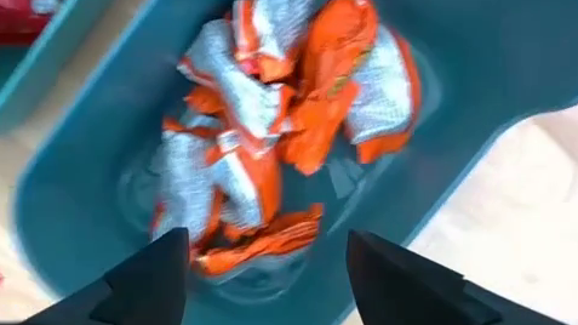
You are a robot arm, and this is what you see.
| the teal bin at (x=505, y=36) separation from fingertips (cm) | 13 |
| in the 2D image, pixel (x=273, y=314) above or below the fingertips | below |
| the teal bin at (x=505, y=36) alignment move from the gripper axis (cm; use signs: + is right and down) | 10, -5 |
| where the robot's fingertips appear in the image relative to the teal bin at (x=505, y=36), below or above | below |
